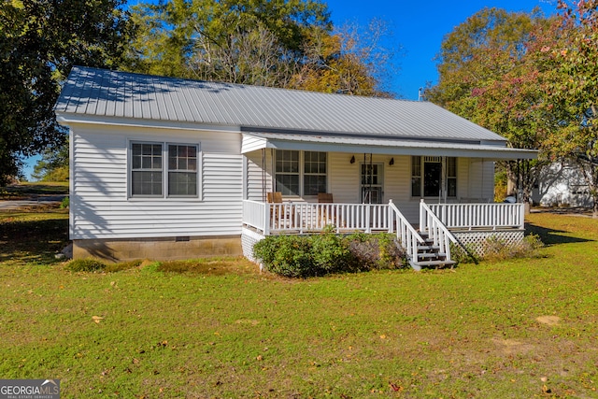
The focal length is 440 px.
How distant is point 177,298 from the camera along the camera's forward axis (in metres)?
7.73

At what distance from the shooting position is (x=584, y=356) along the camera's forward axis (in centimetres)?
529

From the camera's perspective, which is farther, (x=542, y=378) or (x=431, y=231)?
(x=431, y=231)

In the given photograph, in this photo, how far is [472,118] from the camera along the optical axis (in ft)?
83.6

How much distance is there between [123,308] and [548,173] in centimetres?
3345

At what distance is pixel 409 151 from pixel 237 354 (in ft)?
27.0

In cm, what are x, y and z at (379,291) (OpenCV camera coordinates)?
(155, 175, 845)

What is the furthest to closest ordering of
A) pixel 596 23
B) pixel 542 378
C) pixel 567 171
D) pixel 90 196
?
pixel 567 171
pixel 90 196
pixel 596 23
pixel 542 378

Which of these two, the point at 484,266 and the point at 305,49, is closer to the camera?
the point at 484,266

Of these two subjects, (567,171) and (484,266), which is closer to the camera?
(484,266)

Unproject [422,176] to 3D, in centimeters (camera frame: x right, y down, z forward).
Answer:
(409, -77, 1459)

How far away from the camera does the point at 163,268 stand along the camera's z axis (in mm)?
10133

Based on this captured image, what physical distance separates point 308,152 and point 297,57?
2355cm

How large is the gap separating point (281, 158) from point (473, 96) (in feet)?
55.9

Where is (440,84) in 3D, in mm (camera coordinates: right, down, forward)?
(12110, -9832, 37781)

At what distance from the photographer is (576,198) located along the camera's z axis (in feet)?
102

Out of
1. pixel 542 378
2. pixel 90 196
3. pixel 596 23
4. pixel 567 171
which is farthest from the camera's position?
pixel 567 171

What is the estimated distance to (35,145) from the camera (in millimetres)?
15805

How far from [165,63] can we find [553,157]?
26.2m

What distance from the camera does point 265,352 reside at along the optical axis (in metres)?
5.29

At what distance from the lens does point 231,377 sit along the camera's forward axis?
4.59 m

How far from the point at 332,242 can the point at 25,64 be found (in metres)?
10.5

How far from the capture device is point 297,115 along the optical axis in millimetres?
13773
